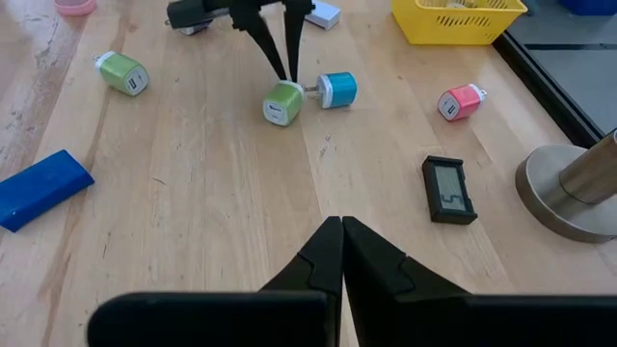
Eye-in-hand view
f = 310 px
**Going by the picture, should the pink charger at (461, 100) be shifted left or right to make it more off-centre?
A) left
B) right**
B) right

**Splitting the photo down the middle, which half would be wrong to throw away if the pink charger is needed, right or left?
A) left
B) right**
B) right

